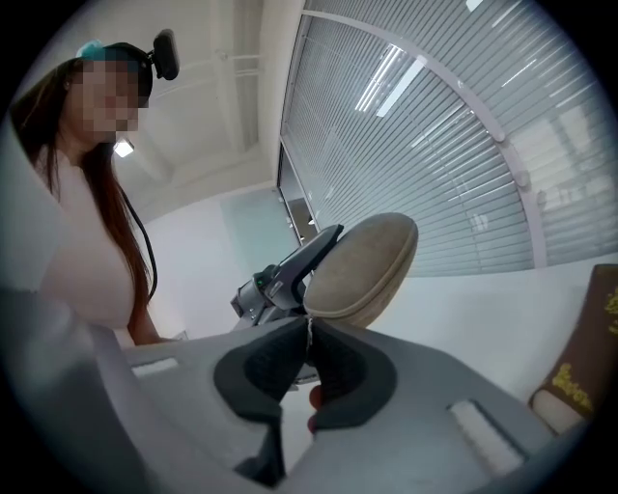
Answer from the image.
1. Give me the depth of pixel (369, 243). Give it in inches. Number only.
4.9
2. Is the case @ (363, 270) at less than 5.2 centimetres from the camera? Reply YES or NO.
NO
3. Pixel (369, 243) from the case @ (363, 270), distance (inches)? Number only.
1.1
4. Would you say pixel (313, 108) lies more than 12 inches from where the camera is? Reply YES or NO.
YES
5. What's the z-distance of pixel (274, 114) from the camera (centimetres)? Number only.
116.3
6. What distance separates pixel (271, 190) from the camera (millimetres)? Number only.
2125
